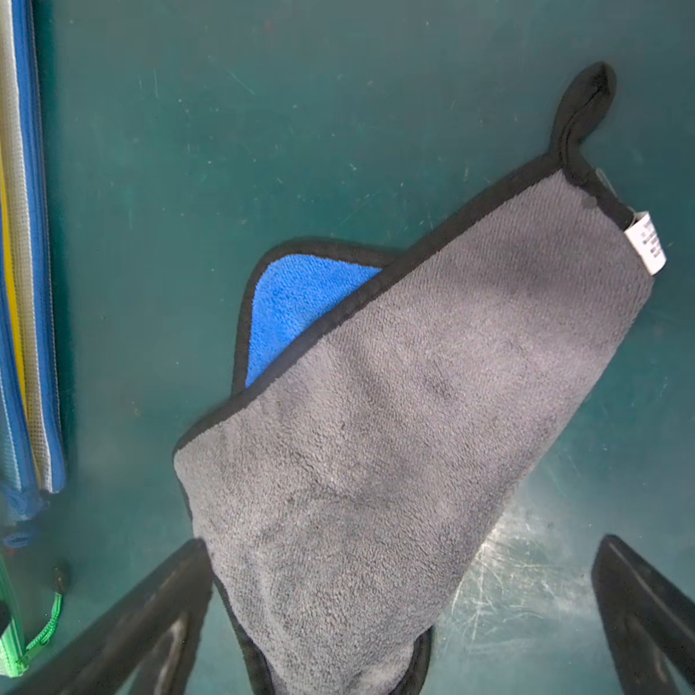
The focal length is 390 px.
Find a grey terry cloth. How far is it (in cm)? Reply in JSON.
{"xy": [351, 474], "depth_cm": 21.4}
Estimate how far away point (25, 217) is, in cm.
25.0
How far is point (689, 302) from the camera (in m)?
0.175
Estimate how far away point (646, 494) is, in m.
0.183
